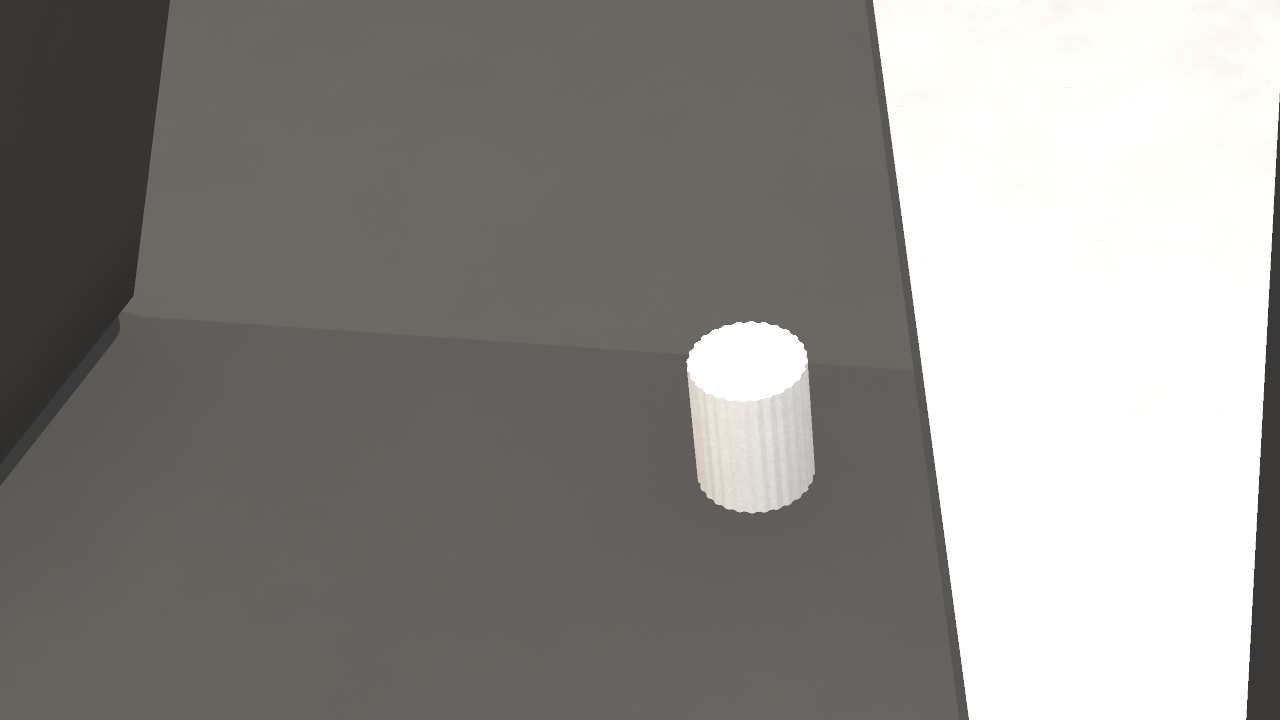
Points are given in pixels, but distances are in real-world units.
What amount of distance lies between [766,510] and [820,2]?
0.178 metres

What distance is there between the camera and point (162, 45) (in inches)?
26.64

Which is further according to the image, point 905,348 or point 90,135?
point 905,348

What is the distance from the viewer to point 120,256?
712mm

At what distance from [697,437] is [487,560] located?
49 millimetres

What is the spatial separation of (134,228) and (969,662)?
3.866ft

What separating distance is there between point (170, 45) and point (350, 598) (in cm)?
20.4

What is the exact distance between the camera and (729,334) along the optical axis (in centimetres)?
67.2

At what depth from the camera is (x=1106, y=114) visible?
219.9 cm

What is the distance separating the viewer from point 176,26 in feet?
2.703

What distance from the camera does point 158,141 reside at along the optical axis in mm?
788

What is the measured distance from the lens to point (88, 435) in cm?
71.1

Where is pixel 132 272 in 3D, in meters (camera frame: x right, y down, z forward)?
(-0.111, -0.019, 0.725)

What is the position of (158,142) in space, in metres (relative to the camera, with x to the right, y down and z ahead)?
(-0.114, -0.052, 0.788)

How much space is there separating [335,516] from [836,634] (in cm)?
11.0

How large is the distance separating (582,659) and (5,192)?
14.3 cm

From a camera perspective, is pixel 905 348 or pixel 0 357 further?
pixel 905 348

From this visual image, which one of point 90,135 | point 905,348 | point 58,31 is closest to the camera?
point 58,31

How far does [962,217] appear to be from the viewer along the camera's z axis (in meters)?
2.130

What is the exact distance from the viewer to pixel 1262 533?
1.347 m

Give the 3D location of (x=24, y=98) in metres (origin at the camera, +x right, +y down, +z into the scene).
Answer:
(-0.113, -0.048, 0.614)

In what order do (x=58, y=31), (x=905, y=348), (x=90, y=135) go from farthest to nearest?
(x=905, y=348) > (x=90, y=135) > (x=58, y=31)
